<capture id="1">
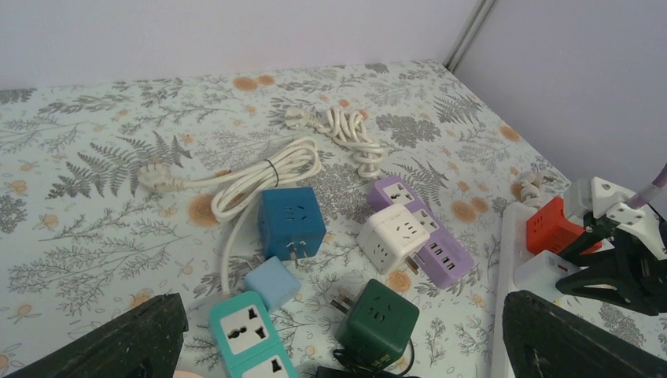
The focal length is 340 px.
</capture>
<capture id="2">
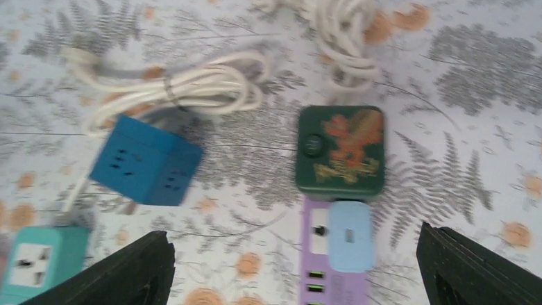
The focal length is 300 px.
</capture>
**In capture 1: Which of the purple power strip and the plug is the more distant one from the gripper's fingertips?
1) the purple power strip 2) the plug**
1) the purple power strip

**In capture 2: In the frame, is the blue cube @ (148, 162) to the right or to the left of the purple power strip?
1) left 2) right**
1) left

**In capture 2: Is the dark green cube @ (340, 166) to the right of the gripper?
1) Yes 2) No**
1) Yes

